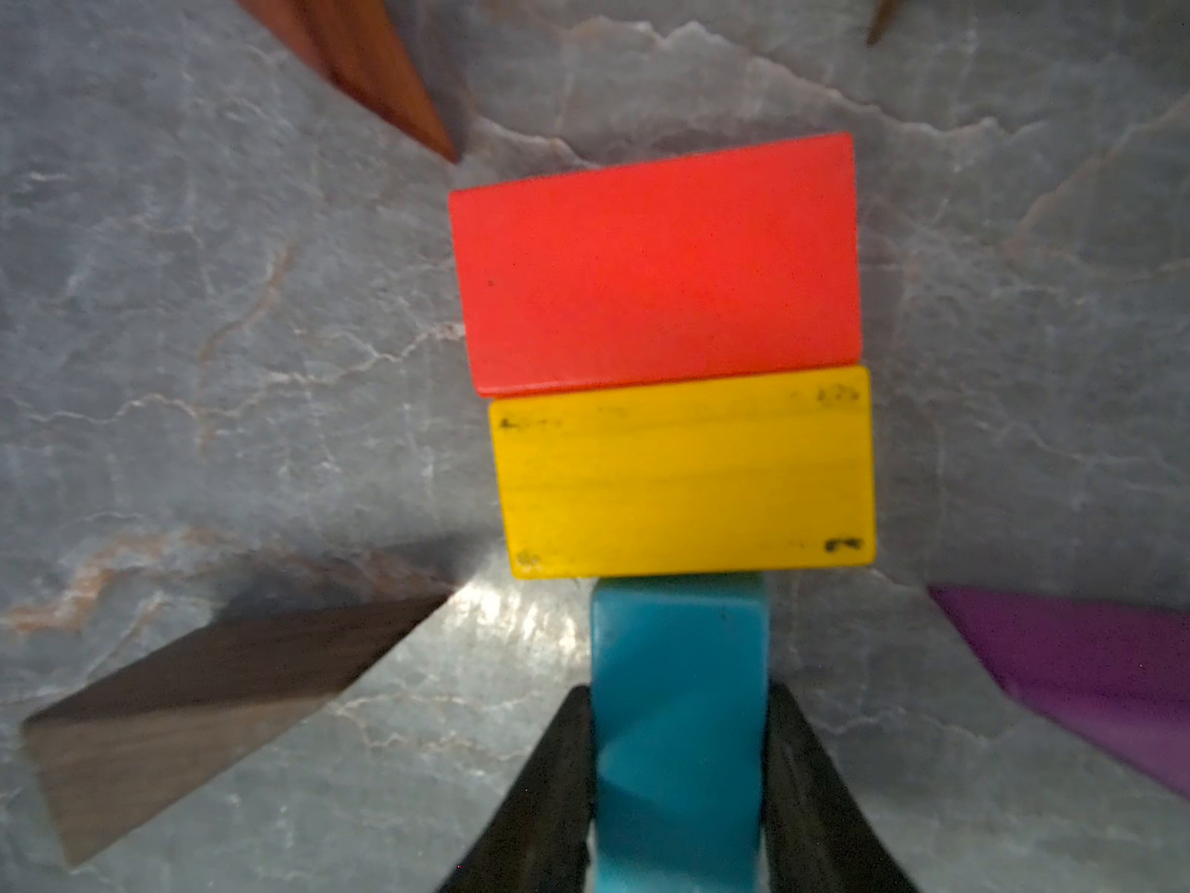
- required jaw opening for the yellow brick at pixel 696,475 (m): 0.027
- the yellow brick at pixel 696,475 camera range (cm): 7.6
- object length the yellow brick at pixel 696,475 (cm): 5.7
